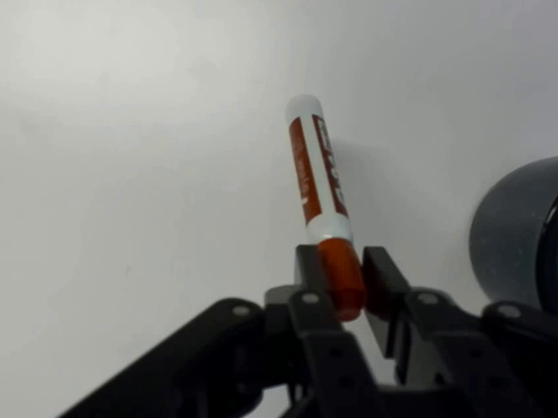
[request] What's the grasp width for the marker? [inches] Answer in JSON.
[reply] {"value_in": 0.6}
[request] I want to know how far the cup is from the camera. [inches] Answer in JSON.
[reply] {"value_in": 8.6}
